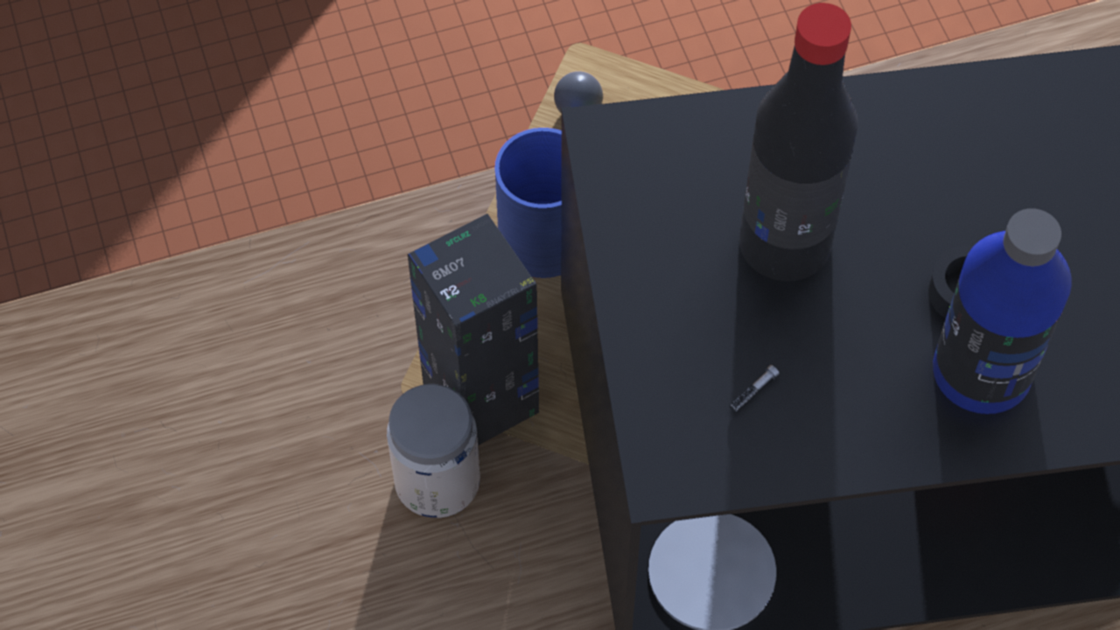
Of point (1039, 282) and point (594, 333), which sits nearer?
point (1039, 282)

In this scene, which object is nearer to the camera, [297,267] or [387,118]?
[297,267]

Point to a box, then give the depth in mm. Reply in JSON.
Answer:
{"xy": [478, 324], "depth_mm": 1419}

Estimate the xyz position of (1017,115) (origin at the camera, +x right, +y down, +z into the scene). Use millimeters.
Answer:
(306, -134, 1422)

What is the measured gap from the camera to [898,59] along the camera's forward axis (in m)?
1.748

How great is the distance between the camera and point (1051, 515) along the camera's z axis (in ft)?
5.056

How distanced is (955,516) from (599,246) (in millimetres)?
365

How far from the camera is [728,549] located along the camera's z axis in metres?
1.524

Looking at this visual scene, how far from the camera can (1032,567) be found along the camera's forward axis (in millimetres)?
1521

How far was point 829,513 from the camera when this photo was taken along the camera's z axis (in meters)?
1.542

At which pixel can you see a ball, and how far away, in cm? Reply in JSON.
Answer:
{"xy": [577, 90], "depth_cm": 168.5}

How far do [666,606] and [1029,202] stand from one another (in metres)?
0.381

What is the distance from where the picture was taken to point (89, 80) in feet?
8.512

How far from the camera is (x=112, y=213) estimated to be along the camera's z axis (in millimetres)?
2501

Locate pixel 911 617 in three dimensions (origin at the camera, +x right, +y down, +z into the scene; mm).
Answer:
(249, 214, 1503)

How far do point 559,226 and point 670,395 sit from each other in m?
0.297

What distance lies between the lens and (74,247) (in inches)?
97.56

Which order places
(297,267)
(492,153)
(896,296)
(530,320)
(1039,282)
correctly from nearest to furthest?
(1039,282) → (896,296) → (530,320) → (297,267) → (492,153)

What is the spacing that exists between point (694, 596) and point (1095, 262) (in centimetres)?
36.9
